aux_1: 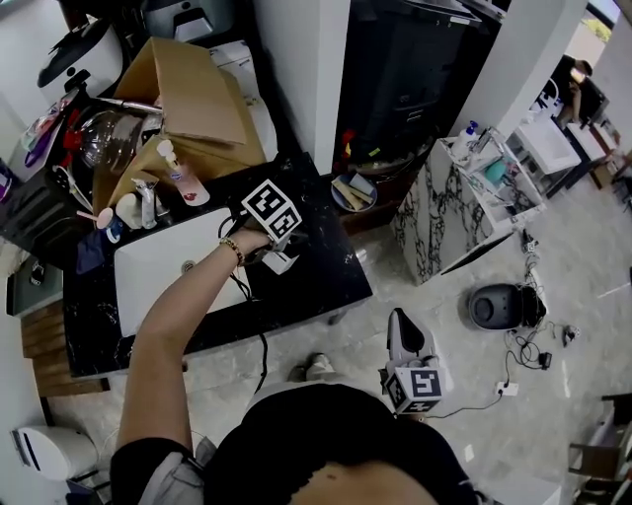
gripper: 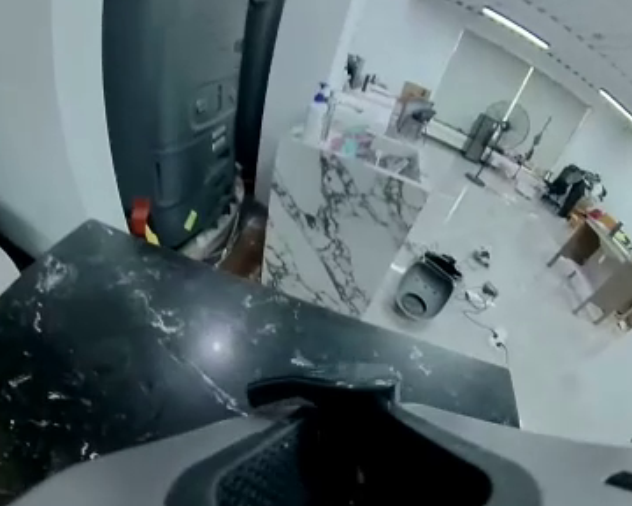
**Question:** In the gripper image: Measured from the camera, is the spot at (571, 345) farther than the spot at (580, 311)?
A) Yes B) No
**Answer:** B

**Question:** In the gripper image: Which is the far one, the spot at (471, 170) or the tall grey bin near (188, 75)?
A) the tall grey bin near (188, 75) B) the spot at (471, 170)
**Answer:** B

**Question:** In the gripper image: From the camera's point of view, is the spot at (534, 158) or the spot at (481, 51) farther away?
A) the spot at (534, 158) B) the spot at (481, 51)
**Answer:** A

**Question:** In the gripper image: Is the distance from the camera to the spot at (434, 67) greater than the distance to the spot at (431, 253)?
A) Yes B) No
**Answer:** A

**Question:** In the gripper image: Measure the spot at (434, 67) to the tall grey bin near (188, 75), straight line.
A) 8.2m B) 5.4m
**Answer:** B

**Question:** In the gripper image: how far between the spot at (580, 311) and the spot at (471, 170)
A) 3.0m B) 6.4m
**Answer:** A

